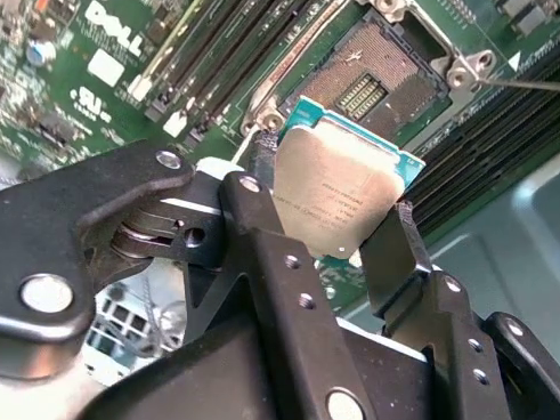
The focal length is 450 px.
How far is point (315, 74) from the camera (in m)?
0.199
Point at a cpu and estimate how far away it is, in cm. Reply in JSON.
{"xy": [342, 186], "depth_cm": 14.3}
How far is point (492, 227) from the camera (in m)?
0.228
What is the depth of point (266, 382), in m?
0.068
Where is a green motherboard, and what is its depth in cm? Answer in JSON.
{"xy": [42, 71], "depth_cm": 20.3}
